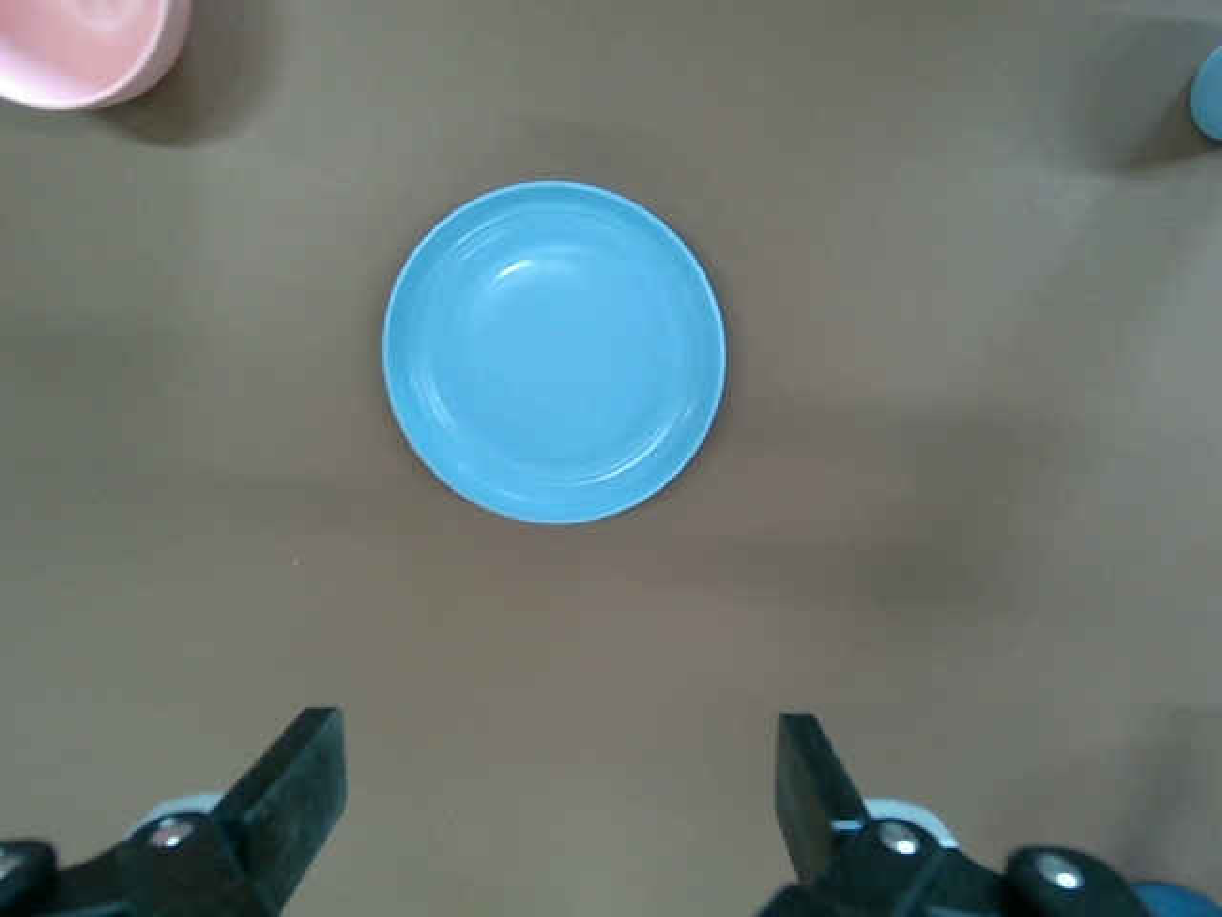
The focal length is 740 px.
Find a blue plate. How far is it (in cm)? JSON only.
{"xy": [554, 339], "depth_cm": 44.7}
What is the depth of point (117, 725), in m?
0.534
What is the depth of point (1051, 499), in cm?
47.1
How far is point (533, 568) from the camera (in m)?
0.492
